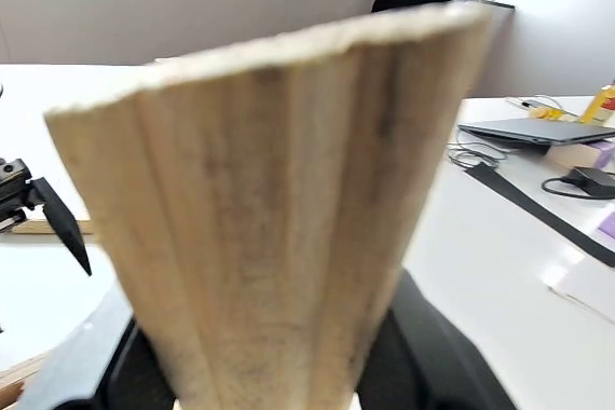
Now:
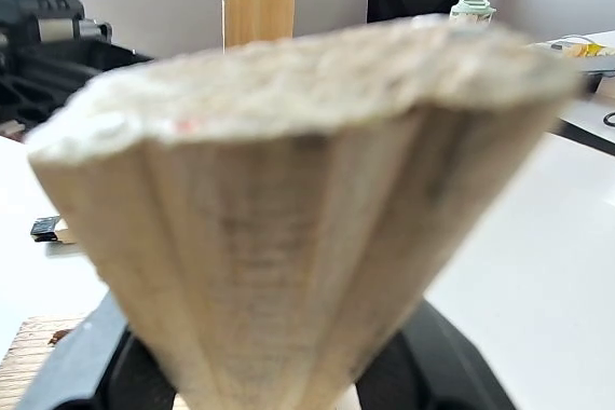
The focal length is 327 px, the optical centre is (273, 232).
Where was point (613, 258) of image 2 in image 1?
[509, 313]
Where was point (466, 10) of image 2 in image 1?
hidden
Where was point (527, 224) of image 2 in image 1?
[444, 273]
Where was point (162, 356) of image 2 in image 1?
on the gripper
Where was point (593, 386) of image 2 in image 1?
out of view
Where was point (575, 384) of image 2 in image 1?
out of view
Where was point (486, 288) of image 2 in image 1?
hidden
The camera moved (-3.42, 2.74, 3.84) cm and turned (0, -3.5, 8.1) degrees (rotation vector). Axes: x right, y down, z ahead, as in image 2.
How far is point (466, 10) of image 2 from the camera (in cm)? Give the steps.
In image 1: hidden, so can't triangulate
Estimated depth ≈ 72.0 cm
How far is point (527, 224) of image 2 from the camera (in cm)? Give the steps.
In image 1: (444, 273)
Lens distortion: small
Corrected for the turn = (444, 273) rotated by (0, 3.5, -8.1) degrees = (475, 248)
Shift in x = 475 - 527 = -52 px
Pixels from centre = 475 - 273 = 202 px
Depth = (focal length × move right - pixels from centre × move ahead) / shift = (327 × (-3.42) - 202 × 3.84) / (-52) = (-1118.34 - 775.68) / (-52) = -1894.02 / (-52) = 36.4 cm
